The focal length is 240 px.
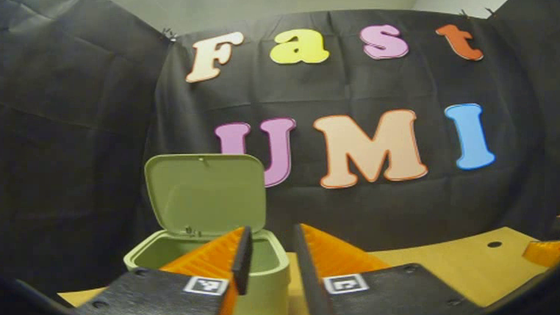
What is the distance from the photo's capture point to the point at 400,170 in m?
0.641

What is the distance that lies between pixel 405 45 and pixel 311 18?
0.424 metres

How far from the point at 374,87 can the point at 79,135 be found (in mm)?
1029

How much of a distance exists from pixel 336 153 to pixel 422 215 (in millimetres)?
372

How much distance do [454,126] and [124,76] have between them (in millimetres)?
1243

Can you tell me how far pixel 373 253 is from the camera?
679 mm

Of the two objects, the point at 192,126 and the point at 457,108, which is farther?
the point at 192,126

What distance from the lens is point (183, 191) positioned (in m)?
0.363

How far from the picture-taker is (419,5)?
1370 millimetres

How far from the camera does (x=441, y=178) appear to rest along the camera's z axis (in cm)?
60.1

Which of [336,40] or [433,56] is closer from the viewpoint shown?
[433,56]

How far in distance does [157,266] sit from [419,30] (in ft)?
3.706

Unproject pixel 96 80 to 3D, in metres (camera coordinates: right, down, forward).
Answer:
(-0.677, -0.300, 0.608)

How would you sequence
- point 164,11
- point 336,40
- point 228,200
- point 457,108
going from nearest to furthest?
point 228,200 → point 457,108 → point 336,40 → point 164,11

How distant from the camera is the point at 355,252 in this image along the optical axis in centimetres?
10.6

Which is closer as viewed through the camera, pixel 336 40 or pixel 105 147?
pixel 105 147

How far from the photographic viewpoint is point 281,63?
80.7 centimetres

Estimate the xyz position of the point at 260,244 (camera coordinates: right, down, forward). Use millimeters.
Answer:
(-33, 175, 380)

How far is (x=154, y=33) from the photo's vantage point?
872 millimetres

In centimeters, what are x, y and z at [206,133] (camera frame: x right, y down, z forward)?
(-28.3, -10.3, 85.9)

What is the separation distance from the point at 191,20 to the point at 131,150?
1907mm

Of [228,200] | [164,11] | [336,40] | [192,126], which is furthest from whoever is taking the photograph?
[164,11]

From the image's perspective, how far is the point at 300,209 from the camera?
2.489 feet
